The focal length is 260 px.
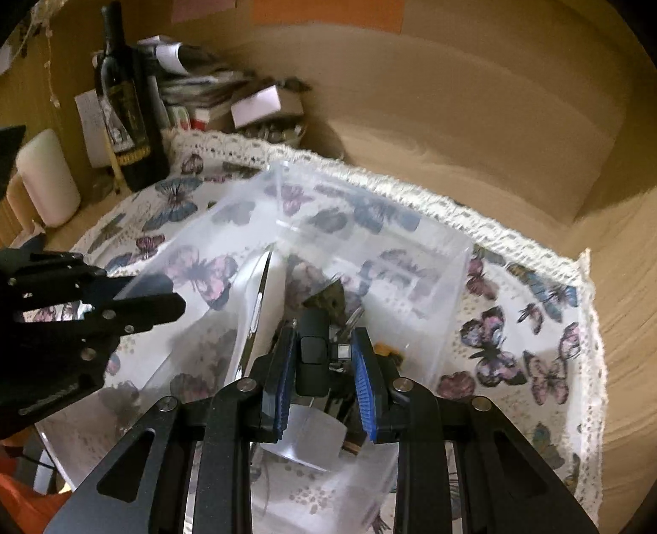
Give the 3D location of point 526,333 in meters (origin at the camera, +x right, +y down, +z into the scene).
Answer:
(0.196, 0.064, 0.197)

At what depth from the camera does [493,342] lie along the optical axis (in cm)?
19.1

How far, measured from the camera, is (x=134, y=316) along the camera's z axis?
3.98 inches

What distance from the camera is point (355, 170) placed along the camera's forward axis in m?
0.28

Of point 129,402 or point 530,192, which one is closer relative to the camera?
point 129,402

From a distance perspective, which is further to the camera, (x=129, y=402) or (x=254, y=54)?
(x=254, y=54)

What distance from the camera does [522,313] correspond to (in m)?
0.21

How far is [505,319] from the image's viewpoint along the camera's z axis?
0.678 feet

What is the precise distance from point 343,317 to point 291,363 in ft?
0.30

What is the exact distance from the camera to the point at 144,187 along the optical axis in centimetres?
28.6

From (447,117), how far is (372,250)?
20.3cm

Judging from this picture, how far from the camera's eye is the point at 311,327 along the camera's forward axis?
118 mm

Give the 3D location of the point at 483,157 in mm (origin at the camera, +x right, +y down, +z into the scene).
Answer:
(204, -144, 277)

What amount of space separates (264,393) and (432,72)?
345 millimetres

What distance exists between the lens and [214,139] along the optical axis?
11.11 inches

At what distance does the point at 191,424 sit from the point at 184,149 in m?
0.36

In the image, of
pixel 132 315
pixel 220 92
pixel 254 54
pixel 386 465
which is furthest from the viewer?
pixel 254 54

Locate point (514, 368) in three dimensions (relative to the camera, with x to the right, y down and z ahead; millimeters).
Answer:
(166, 88, 176)

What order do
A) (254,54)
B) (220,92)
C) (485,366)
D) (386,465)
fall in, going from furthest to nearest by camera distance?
(254,54), (220,92), (485,366), (386,465)

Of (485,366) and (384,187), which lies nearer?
(485,366)

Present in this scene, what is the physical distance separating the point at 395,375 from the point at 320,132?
1.154 feet

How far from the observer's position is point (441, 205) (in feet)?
0.89

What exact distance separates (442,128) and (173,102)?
347 mm
